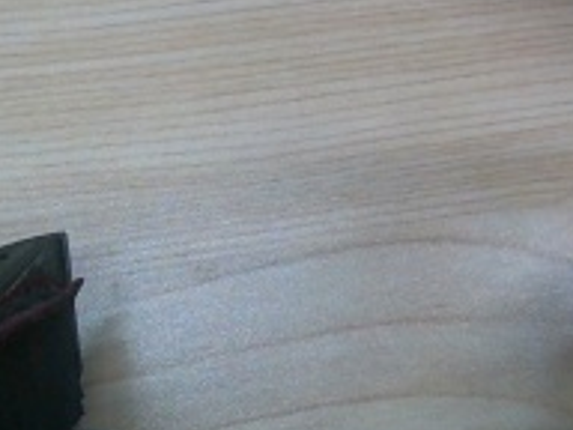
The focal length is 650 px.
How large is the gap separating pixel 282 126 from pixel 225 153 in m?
0.01

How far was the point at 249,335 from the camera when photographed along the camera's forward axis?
100 mm

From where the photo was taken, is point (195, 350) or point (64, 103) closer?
point (195, 350)

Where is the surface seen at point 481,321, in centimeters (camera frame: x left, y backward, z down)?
(-3.1, -10.1, 1.7)

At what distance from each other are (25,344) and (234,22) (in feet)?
0.27

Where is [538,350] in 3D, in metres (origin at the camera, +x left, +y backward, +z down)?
(-0.039, -0.098, 0.021)

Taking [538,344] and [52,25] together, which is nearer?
[538,344]

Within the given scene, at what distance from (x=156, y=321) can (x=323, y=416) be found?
0.098 feet

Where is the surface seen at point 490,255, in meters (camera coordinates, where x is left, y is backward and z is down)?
(-0.034, -0.107, 0.007)

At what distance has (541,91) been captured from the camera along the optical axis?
0.12m

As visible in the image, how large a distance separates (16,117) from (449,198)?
0.261 feet

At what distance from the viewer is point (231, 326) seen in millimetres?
100

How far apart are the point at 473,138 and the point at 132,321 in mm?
68

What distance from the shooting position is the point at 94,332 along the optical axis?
10.0 cm

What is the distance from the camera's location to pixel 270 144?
117mm

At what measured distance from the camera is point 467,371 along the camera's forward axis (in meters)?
0.10

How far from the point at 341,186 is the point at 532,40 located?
5.2cm

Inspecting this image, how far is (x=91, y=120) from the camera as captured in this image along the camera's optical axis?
4.72 inches

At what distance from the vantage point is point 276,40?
0.13 metres

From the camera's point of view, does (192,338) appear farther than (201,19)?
No

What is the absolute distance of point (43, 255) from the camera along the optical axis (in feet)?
0.27
